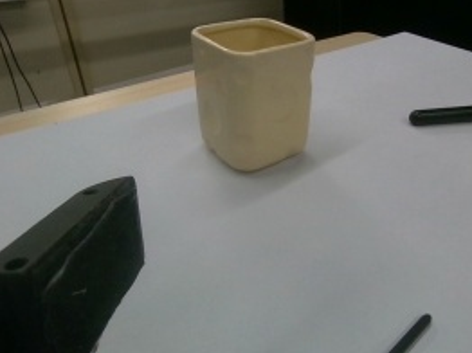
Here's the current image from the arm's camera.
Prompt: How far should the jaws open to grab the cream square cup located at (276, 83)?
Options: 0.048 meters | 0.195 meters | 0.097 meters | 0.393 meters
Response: 0.097 meters

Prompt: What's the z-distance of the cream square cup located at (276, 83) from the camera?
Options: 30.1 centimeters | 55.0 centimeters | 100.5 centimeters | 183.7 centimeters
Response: 30.1 centimeters

